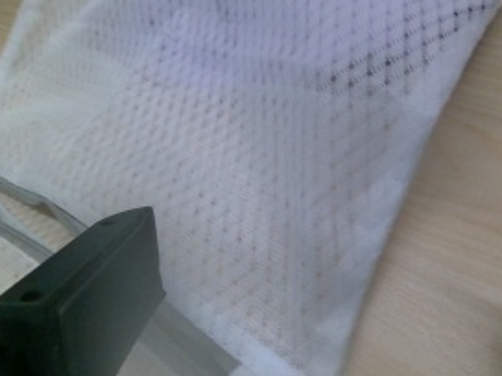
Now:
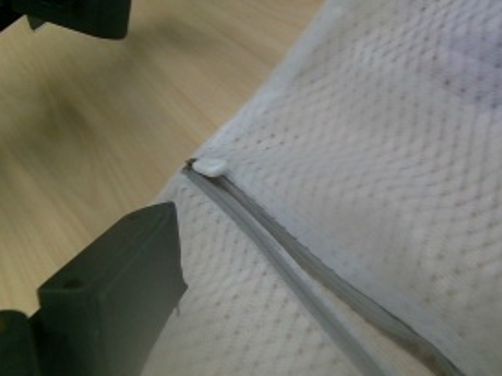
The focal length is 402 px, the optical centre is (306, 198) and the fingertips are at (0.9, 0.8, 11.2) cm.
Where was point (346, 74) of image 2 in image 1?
[44, 58]
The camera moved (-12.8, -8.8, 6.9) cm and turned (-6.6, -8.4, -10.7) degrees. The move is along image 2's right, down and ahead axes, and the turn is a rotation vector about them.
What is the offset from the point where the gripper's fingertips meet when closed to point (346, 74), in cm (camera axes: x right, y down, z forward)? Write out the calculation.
Match in image 1: (44, 58)
Lens distortion: small
With the camera's turn undone = (44, 58) rotated by (6.6, 8.4, 10.7) degrees = (143, -24)
Shift in x = 143 - 346 = -203 px
Pixels from centre = 143 - 306 = -163 px
Depth = (focal length * move right - pixels from centre * move ahead) / shift = (402 * (-12.8) - (-163) * 6.9) / (-203) = (-5145.6 - (-1124.7)) / (-203) = -4020.9 / (-203) = 19.8 cm
Right of the camera = (x - centre x) * depth / focal length = (346 - 306) * 19.8 / 402 = 2.0 cm
Down from the camera = (y - centre y) * depth / focal length = (74 - 198) * 19.8 / 402 = -6.1 cm
From the fingertips = (right, down, depth) - fingertips = (2.0, -6.1, 19.8) - (0.9, 0.8, 11.2) = (1.1, -6.9, 8.6) cm
Would the fingertips close on that exact spot? no
